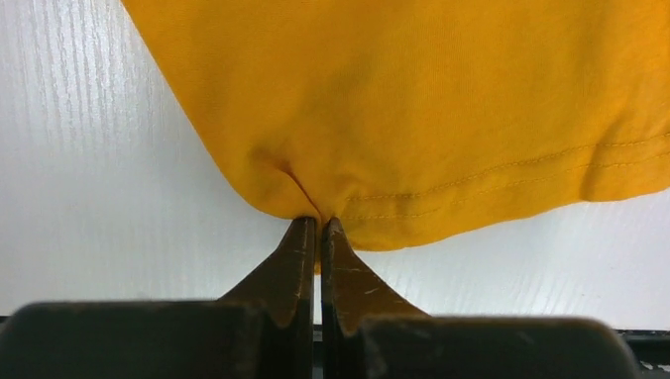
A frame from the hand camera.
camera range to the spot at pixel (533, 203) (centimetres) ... 15.4
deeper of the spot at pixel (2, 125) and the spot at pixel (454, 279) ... spot at pixel (454, 279)
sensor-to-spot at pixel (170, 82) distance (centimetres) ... 12.2
